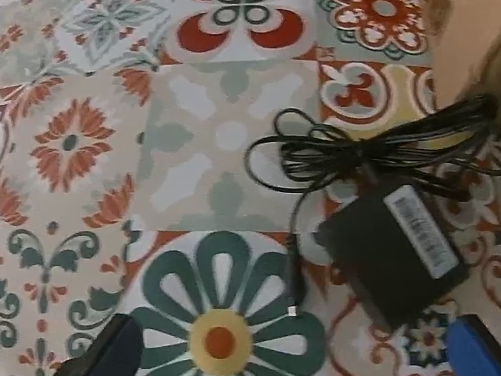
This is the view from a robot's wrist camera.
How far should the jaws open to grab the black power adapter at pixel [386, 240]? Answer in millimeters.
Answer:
43 mm.
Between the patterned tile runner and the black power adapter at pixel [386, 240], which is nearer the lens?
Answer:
The black power adapter.
